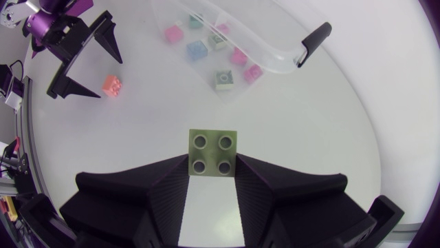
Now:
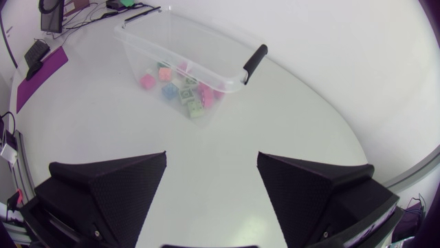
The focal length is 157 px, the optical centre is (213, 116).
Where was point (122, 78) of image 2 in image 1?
[146, 27]
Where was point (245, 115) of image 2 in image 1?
[281, 101]
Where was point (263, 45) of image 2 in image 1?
[327, 24]
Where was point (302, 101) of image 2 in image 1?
[343, 104]
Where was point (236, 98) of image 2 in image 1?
[275, 78]
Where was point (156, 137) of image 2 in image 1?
[168, 102]
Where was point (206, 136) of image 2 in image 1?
[228, 114]
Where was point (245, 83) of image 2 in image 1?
[298, 65]
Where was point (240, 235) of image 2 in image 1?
[230, 238]
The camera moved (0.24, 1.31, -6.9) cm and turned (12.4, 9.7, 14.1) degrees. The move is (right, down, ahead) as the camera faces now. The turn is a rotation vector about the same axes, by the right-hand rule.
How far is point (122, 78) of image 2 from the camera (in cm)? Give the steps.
Same point in image 1: (146, 27)
Lens distortion: too large to triangulate
Depth by eye ≈ 39.2 cm
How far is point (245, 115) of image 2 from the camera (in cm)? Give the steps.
Same point in image 1: (281, 101)
Lens distortion: small
Corrected for the turn = (281, 101) rotated by (-12.4, -9.7, -14.1) degrees = (250, 123)
Parallax in y = 123 − 115 = 8 px, too small to triangulate
Depth by eye ≈ 39.7 cm
